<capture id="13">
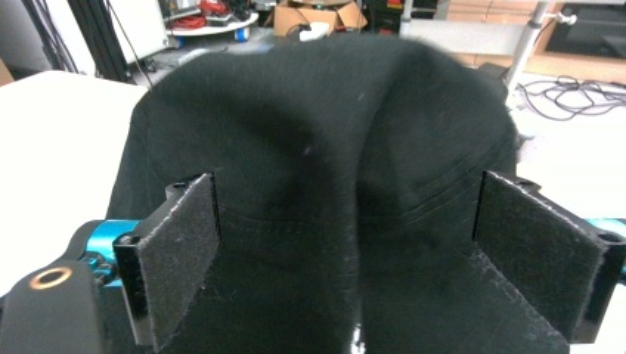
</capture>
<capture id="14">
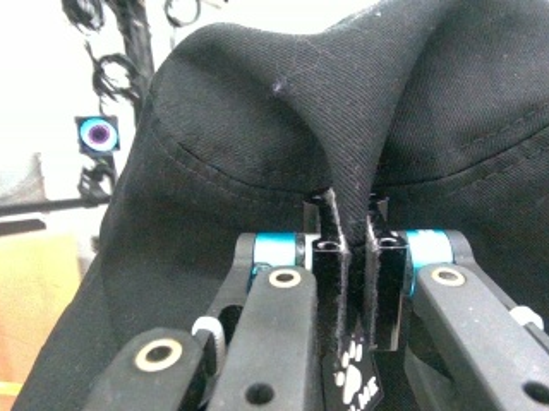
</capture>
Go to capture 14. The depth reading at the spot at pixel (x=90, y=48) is one hundred thirty-four centimetres.
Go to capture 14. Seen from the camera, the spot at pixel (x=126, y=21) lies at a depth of one hundred thirty-five centimetres.
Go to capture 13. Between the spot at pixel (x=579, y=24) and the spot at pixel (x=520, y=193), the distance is two hundred seventy-two centimetres.
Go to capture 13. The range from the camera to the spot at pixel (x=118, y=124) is thirty-eight centimetres.
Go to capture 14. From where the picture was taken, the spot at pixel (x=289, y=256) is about eight centimetres away.
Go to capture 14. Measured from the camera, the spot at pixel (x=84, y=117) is one hundred nineteen centimetres away.
